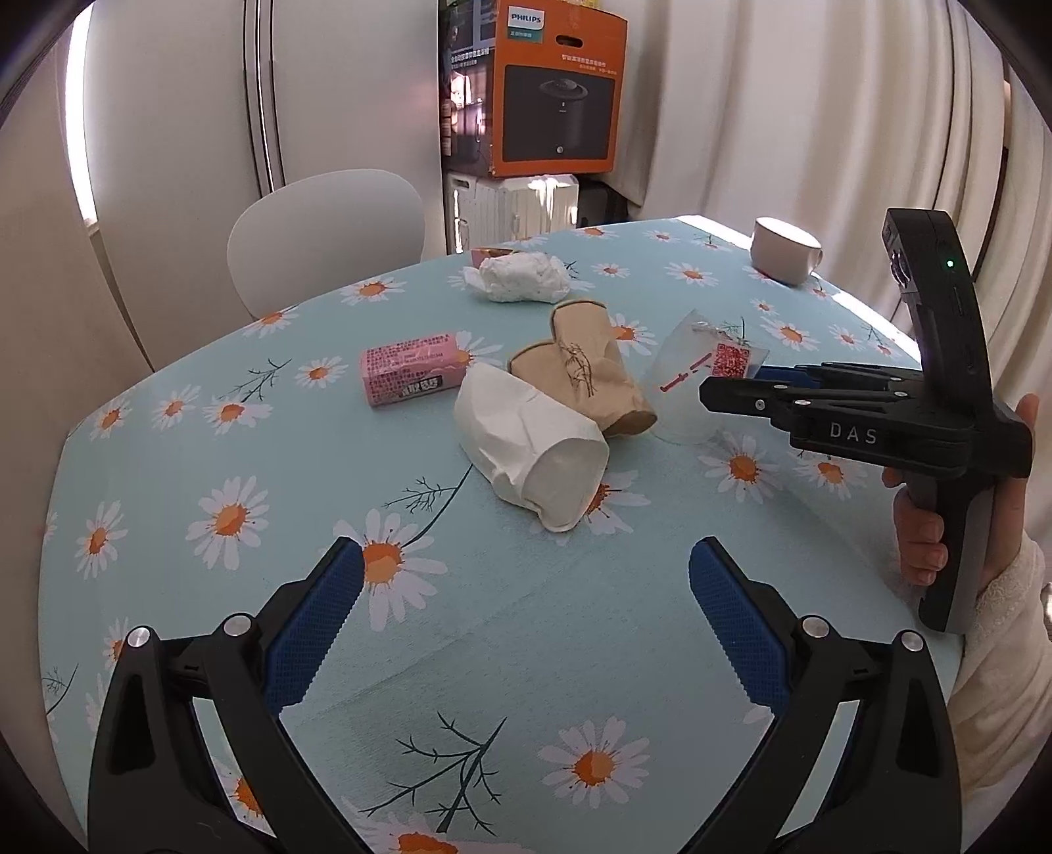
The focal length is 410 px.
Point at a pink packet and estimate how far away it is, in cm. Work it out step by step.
Location: (421, 366)
Endpoints: (362, 379), (462, 356)
Apparent size = √((462 - 362)² + (379 - 356)²) = 103 px
Real size ≈ 6.2 cm
Distance = focal length · real size / apparent size = 410 · 6.2 / 103 = 24.7 cm
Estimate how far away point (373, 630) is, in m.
0.150
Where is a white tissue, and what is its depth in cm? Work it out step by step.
Location: (513, 277)
Endpoints: (463, 275), (570, 278)
Apparent size = √((570 - 463)² + (278 - 275)²) = 107 px
Real size ≈ 9.0 cm
Distance = focal length · real size / apparent size = 410 · 9.0 / 107 = 34.5 cm
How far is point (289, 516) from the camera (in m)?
0.186
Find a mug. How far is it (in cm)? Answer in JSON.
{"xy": [787, 253], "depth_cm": 39.8}
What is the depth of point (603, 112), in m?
0.870
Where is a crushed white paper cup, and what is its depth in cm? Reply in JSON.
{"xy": [542, 454], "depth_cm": 17.0}
